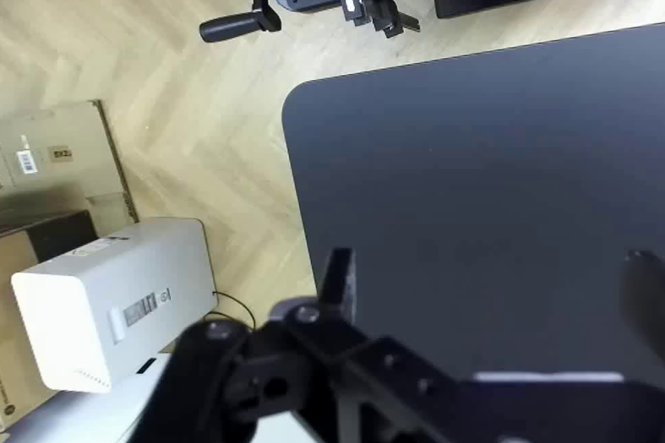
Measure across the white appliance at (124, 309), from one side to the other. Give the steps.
True span ≈ 37.5 cm
Opposite edges: (96, 240), (146, 361)
Span in the image = √((146 - 96)² + (361 - 240)²) = 131 px
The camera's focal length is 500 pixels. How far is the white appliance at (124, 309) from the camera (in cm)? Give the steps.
Depth = focal length · true span / span in the image = 500 · 37.5 / 131 = 143.1 cm
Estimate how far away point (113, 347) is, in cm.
132.2
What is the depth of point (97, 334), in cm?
127.3
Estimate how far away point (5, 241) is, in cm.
147.7
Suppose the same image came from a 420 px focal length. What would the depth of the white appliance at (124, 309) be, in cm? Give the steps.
Depth = focal length · true span / span in the image = 420 · 37.5 / 131 = 120.2 cm
